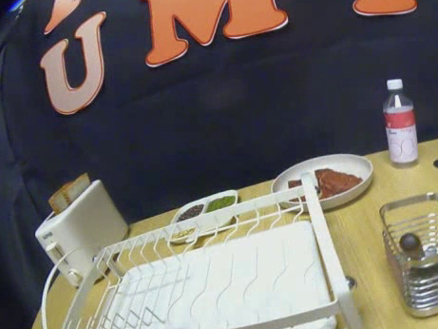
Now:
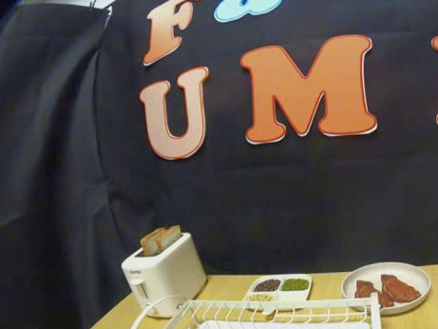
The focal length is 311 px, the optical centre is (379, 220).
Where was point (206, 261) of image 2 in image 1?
[124, 209]
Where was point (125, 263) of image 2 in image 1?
[39, 231]
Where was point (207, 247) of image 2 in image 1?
[121, 191]
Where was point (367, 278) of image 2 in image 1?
[299, 176]
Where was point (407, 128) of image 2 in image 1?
[321, 20]
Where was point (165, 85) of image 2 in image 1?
[64, 42]
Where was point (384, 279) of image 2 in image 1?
[318, 173]
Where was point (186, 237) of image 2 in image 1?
[96, 184]
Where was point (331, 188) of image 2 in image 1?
[242, 94]
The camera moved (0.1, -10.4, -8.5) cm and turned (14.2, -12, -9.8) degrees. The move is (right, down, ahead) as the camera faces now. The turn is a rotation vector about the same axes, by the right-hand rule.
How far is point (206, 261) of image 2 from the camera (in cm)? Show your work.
In image 1: (124, 209)
Lens distortion: too large to triangulate
Depth by eye ≈ 87.7 cm
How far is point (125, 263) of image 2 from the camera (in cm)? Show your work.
In image 1: (39, 231)
Lens distortion: too large to triangulate
Depth by eye ≈ 50.4 cm
